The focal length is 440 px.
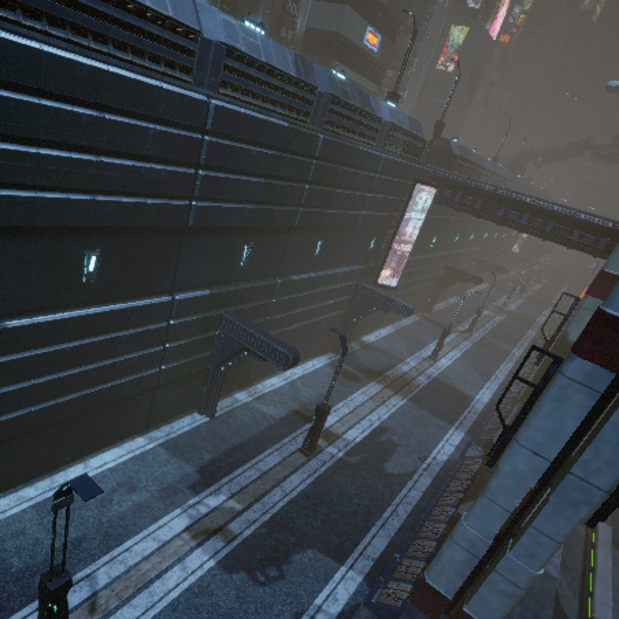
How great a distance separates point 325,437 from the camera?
19.9 meters

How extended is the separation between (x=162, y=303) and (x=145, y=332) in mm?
1095

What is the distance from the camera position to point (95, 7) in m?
9.50

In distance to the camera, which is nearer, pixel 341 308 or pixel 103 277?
pixel 103 277

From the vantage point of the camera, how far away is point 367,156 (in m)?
21.3

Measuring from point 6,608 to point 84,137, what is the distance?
1133cm

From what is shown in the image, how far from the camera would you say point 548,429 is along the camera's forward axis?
35.2ft

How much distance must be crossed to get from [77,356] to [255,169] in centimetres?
837

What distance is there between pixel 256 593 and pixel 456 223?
34259mm

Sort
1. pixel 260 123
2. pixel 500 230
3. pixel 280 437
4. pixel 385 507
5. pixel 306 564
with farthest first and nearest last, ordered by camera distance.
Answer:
1. pixel 500 230
2. pixel 280 437
3. pixel 385 507
4. pixel 260 123
5. pixel 306 564

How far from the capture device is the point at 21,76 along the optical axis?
8396 mm

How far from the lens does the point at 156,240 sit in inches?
516

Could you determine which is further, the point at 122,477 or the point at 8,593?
the point at 122,477

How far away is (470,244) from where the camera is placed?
48290 mm

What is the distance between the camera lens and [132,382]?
14.4m

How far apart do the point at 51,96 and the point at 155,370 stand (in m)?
8.98

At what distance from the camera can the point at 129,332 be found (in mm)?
13390

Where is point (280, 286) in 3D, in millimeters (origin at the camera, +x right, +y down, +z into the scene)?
(-1423, -931, 19821)

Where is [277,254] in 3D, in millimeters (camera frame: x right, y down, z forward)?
(-1470, -2274, 18887)

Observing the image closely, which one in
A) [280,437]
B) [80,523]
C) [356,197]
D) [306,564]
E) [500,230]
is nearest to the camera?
[80,523]

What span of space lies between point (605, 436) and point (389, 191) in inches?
692

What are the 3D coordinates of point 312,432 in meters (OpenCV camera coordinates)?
(0.07, 5.13, 17.84)

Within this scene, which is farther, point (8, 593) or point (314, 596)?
point (314, 596)
